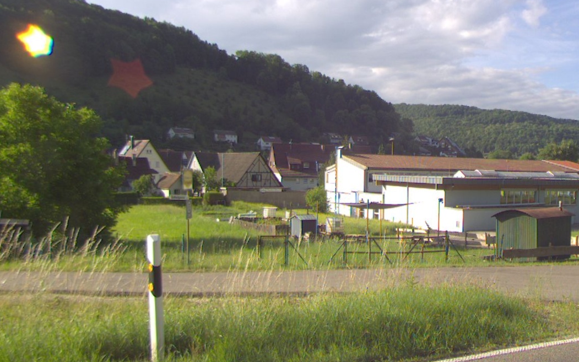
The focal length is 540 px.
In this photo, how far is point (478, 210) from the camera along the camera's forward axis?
48535mm

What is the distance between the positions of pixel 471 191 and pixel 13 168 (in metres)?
38.2

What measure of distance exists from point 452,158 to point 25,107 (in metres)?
56.9

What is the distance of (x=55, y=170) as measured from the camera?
32457 mm

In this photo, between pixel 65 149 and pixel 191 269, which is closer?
pixel 191 269

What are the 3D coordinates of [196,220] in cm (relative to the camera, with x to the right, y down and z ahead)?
(-742, 318, 4663)

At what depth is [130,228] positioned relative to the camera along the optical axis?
137ft

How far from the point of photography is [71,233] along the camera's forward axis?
106ft

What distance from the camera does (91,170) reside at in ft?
106

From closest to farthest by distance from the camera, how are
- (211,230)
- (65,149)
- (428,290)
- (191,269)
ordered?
(428,290) < (191,269) < (65,149) < (211,230)

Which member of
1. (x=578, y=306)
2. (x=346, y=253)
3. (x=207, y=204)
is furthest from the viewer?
(x=207, y=204)

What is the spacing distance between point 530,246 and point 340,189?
55.0 meters

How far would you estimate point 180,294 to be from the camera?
40.1ft

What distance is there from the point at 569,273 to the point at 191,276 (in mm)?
9445

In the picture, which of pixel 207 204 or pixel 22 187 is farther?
pixel 207 204

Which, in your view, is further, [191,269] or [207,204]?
[207,204]

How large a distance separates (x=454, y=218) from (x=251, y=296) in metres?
40.3

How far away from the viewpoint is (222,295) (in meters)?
12.0

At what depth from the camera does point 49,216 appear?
32.4m

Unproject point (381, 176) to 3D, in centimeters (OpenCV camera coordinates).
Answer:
(1081, -50, 6237)

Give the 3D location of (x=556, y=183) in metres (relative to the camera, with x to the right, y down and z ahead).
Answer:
(28.84, 0.20, 54.92)

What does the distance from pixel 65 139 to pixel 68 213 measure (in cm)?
400

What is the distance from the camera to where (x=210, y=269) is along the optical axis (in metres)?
15.8
